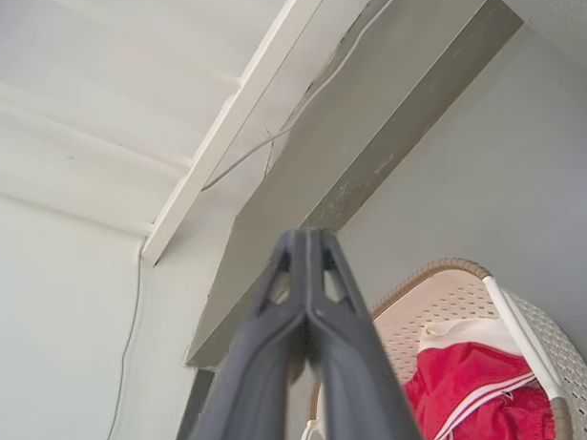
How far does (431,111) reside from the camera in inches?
28.45

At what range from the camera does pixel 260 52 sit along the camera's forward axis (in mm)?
772

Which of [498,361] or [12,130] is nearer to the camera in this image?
[498,361]

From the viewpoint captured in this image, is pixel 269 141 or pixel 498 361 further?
pixel 269 141

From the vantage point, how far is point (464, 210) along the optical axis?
0.63m

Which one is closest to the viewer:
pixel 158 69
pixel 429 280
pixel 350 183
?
pixel 429 280

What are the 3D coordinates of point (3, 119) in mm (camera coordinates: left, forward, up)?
(566, 897, 196)

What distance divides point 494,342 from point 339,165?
0.41 metres

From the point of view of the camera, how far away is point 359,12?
3.147 ft

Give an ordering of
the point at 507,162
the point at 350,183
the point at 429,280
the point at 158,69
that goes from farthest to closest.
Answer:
the point at 158,69 > the point at 350,183 > the point at 507,162 > the point at 429,280

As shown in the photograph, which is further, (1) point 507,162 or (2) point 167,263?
(2) point 167,263

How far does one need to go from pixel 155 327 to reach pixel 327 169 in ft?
1.79

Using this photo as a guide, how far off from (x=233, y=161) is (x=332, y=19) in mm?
374

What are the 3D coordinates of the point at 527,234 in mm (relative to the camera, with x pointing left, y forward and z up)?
(-270, 537, -16)

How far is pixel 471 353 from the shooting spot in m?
0.49

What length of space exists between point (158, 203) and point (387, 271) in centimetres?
56.3

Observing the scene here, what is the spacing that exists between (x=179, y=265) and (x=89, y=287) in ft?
0.65

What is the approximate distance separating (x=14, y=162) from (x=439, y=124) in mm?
797

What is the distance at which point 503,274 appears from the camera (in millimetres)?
546

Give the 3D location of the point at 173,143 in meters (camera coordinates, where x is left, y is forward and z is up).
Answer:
(0.279, 1.089, 0.179)

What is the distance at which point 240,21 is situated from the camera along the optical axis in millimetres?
966

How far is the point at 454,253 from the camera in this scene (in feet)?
2.04

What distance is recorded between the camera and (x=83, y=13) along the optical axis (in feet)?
2.24
